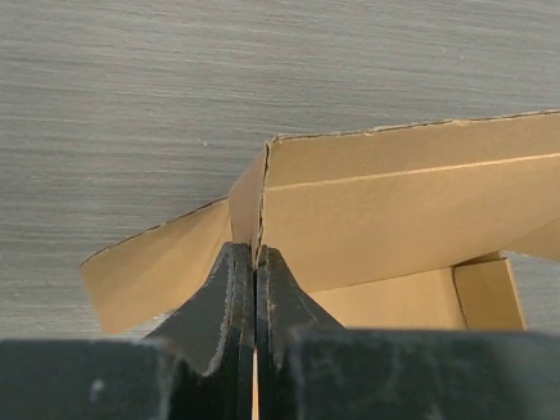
### Checking: how far is the paper box seen at (456, 203) from my camera right now?
~25.5 cm

### How far does the surface at (491, 64) lie from the point of view of this shot?
~53.5 cm

### What's the z-distance of the surface at (247, 311) from the camera?
~9.3 cm

### Depth of the surface at (352, 98) from the viewer?
~47.9 cm

### Check whether the surface at (210, 328) lies at a greater depth than the surface at (90, 163). True or false?
false

### Would you say the surface at (99, 186) is behind the surface at (549, 292), depth-wise, from the camera's view? True or false?
false

